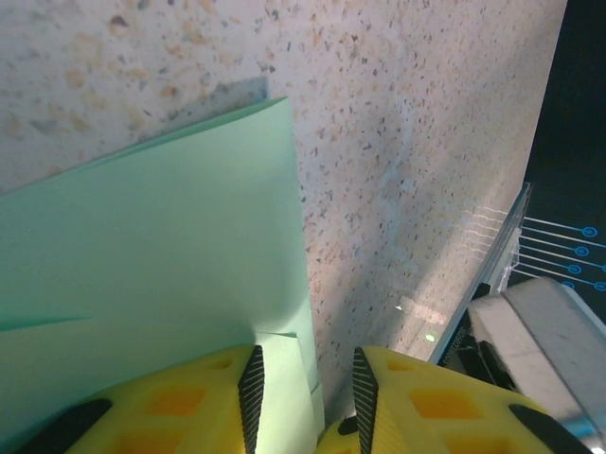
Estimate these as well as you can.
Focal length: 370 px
<question>The green paper located at <151, 246> is how far from the camera?</question>
<answer>6.5 centimetres</answer>
<question>From the camera's point of view, is the spot at <26, 345> or the spot at <379, 153> farther away?</question>
<answer>the spot at <379, 153></answer>
<question>Is the spot at <251, 315> further away from the camera than the spot at <594, 237>? Write 1 for yes and 0 for no.</question>
<answer>0</answer>
